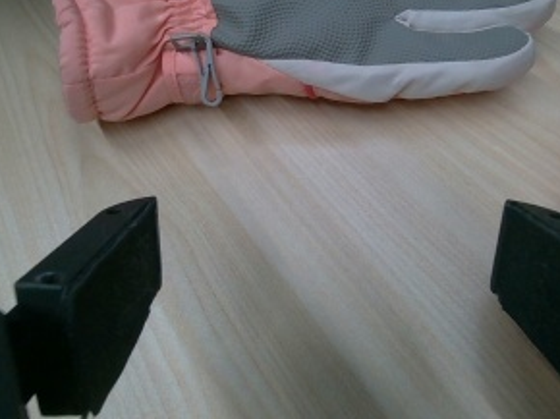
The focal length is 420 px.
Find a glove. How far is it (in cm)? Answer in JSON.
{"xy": [311, 22], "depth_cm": 15.8}
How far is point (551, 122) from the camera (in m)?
0.169
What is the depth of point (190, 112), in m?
0.191
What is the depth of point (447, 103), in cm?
17.9
